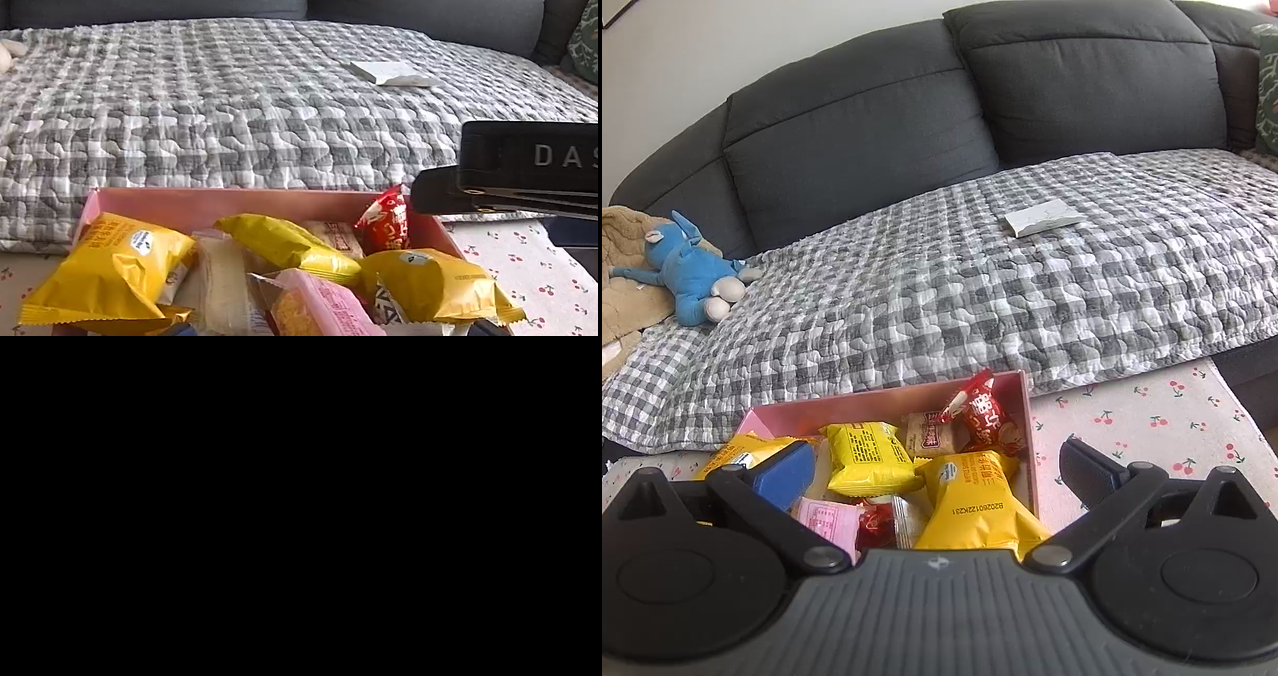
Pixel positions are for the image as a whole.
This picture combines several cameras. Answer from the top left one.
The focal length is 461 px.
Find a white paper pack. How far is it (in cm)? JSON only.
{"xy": [392, 72], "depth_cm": 51.8}
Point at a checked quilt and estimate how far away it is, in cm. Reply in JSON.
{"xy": [211, 111], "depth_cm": 38.8}
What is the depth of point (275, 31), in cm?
67.1
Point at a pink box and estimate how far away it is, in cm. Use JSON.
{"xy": [235, 198], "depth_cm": 32.4}
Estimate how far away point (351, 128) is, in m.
0.40
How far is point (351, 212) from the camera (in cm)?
35.4
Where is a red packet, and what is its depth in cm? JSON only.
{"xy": [386, 222], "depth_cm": 33.1}
